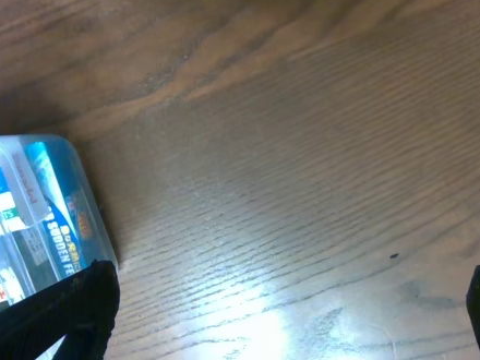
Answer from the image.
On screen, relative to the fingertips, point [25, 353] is lower.
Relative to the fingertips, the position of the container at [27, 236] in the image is higher.
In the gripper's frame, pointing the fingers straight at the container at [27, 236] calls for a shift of 0.148 meters to the left and 0.047 meters down.
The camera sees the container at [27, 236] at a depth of 0.195 meters.
